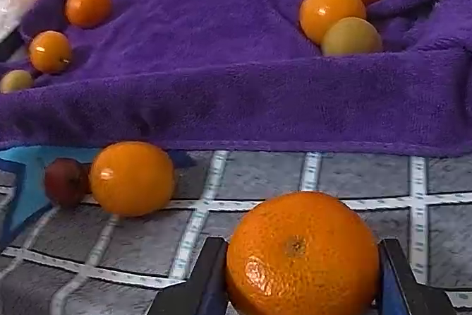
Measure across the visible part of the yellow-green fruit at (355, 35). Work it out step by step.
True size ≈ 2.6 cm
Edges: (322, 38), (378, 33)
Size in pixels = √((378 − 322)² + (38 − 33)²) = 56 px
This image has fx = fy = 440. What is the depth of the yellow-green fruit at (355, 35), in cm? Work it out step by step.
Distance from the camera = focal length × true size / size in pixels = 440 × 2.6 / 56 = 20.4 cm
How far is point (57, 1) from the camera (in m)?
0.339
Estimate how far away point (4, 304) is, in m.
0.149
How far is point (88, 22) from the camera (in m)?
0.318
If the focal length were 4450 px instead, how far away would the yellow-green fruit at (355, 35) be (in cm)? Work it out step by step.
Distance from the camera = focal length × true size / size in pixels = 4450 × 2.6 / 56 = 206.6 cm
